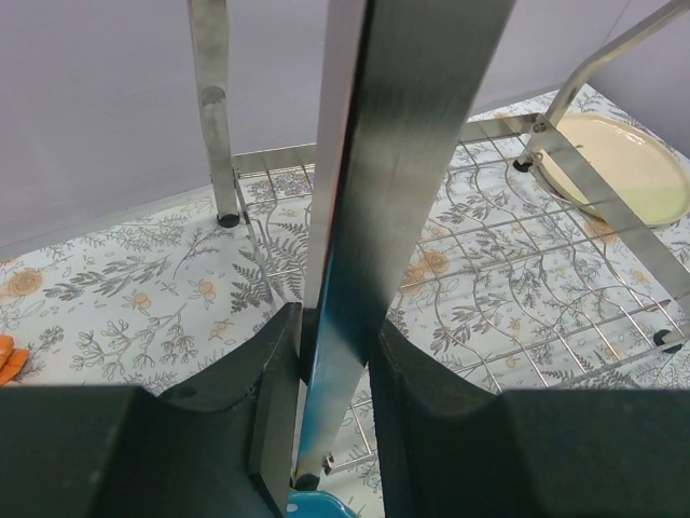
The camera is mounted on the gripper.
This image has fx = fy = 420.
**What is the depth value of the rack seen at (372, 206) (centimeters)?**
6.6 centimeters.

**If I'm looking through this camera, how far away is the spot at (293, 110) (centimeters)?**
47.8 centimeters.

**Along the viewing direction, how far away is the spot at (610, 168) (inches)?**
21.9 inches.

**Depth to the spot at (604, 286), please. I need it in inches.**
17.8 inches.

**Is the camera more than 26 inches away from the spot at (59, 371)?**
No.

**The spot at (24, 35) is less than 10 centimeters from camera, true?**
No.

